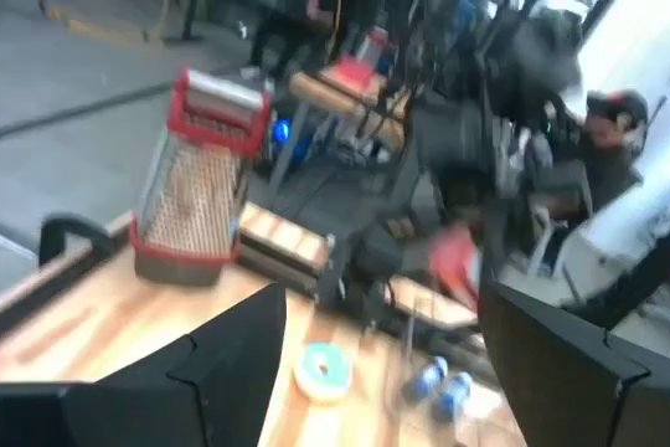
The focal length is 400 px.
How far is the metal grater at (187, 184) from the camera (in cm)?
50.4
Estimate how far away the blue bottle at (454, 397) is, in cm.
62.6
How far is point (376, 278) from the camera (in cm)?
68.5
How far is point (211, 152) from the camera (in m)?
0.505
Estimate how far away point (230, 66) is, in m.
4.380
